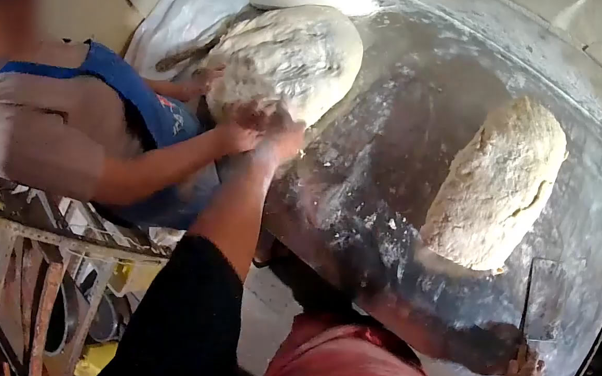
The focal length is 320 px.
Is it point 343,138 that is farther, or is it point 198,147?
point 343,138

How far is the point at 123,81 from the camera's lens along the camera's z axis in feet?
1.563

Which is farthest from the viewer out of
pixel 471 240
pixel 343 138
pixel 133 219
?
pixel 343 138

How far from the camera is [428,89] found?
0.706 metres

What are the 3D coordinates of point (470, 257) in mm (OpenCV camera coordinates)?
(295, 126, 497)

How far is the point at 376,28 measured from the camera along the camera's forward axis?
801 mm

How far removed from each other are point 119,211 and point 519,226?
780 millimetres

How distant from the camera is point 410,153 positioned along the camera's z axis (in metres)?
0.676

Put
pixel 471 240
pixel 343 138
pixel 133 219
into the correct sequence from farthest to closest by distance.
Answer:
pixel 343 138
pixel 133 219
pixel 471 240

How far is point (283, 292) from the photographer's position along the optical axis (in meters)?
1.314

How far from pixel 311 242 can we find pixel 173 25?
0.705 m

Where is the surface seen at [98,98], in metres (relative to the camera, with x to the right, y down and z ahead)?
(-0.346, -0.144, 0.444)

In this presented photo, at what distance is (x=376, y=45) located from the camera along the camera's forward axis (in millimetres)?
787

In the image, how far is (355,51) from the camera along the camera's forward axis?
2.390ft

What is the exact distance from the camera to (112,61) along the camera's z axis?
489 mm

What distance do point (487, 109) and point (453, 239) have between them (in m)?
0.383

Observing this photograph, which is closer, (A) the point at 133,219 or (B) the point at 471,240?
(B) the point at 471,240

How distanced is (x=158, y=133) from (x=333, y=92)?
393mm

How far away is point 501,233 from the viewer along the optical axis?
484 mm

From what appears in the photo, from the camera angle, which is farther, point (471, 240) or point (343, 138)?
point (343, 138)

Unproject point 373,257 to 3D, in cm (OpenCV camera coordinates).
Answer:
(14.5, 14.3, 63.0)

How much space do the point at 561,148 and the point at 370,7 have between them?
64.8 centimetres

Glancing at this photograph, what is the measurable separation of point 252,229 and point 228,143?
23.7cm
